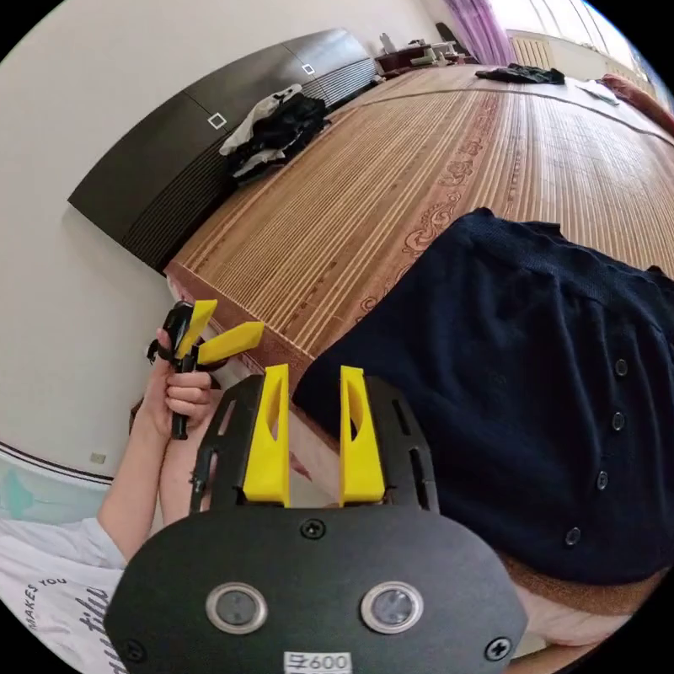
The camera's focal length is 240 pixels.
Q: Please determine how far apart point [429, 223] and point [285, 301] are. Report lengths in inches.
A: My estimate is 10.6 in.
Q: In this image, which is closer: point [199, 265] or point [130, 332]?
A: Point [199, 265].
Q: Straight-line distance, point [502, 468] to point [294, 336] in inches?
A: About 11.8 in.
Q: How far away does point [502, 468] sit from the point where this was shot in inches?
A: The depth is 6.4 in.
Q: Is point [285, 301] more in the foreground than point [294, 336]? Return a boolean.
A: False
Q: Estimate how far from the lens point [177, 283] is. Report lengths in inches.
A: 27.8 in or so.
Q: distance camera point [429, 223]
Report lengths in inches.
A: 13.6 in from the camera.
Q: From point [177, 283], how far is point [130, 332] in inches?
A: My estimate is 31.6 in.
